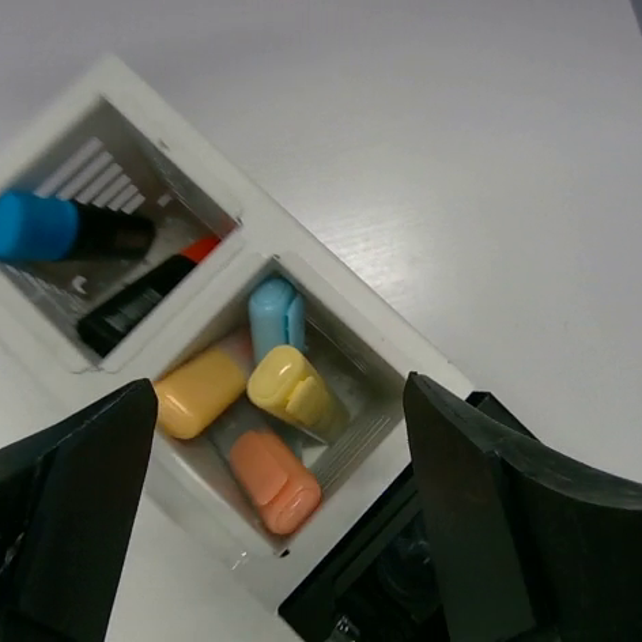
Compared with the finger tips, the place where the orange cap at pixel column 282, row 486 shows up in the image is lower.
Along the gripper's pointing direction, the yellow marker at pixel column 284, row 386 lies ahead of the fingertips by 1.7 centimetres.
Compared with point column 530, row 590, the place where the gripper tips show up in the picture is higher.
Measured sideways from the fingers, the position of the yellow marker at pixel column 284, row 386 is 0.1 centimetres right.
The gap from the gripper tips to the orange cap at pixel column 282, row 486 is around 5.3 centimetres.
